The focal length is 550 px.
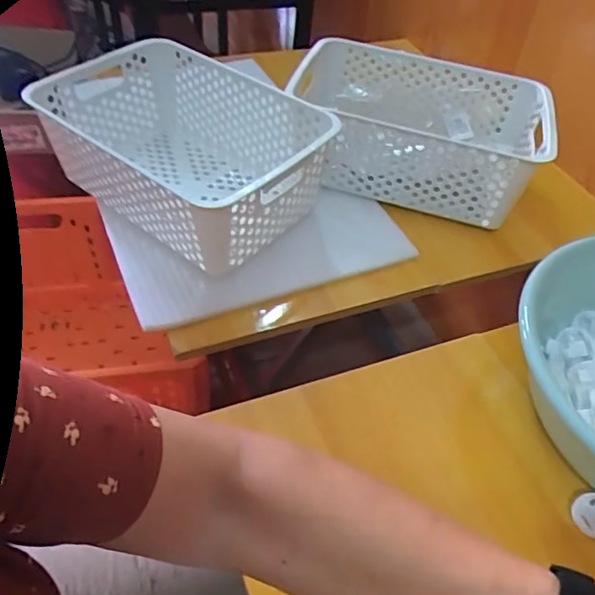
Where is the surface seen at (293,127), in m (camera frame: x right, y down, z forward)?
(-0.004, -0.189, 0.615)

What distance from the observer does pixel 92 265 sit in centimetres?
104.0

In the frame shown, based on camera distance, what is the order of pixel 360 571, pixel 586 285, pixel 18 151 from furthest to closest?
pixel 18 151 > pixel 586 285 > pixel 360 571

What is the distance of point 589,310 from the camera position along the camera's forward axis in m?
0.572

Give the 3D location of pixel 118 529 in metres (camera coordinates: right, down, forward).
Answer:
(-0.082, 0.106, 0.252)

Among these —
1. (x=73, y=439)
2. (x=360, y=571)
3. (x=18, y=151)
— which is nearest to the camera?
(x=73, y=439)

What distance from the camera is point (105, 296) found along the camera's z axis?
110.0 centimetres

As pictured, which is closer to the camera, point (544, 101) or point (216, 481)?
point (216, 481)

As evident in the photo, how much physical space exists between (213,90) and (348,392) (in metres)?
0.387

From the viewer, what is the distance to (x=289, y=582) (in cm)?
28.5

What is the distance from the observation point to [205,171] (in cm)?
67.9

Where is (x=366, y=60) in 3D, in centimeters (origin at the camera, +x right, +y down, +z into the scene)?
(9.1, -31.0, 72.2)

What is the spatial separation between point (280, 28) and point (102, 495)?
1.488 meters

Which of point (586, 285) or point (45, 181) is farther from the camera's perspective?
point (45, 181)

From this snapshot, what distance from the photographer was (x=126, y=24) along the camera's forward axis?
147.1cm

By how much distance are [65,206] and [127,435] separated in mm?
774

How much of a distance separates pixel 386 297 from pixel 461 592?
0.373 m

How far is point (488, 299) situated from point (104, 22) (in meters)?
1.250

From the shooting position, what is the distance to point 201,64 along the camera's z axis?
2.110 feet

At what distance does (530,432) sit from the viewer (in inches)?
19.72

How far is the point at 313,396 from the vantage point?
0.512 metres

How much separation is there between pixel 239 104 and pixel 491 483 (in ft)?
1.580

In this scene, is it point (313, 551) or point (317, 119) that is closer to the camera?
point (313, 551)
